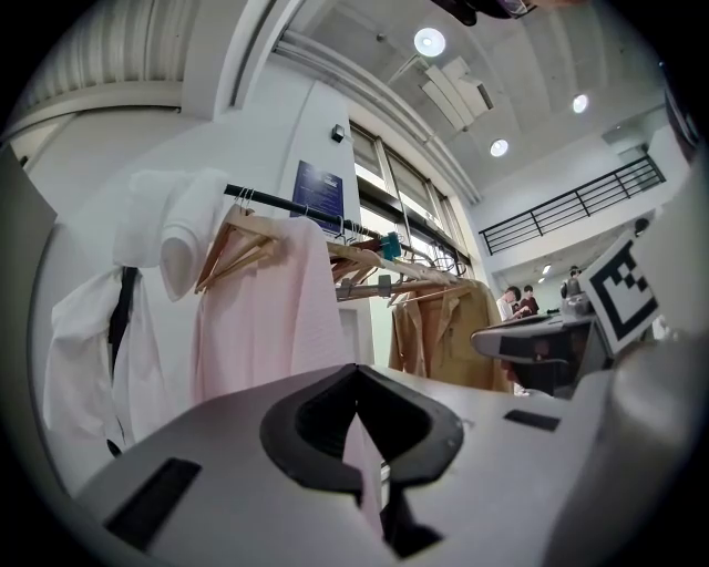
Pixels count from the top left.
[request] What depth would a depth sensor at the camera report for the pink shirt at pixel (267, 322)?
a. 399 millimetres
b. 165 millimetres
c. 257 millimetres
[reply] b
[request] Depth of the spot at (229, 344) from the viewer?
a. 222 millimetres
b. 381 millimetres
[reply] a
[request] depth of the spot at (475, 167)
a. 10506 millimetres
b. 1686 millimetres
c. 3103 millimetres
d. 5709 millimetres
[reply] c
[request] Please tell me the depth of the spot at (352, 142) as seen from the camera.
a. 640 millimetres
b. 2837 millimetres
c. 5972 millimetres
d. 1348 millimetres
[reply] d
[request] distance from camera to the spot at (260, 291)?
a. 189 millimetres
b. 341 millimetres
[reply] a
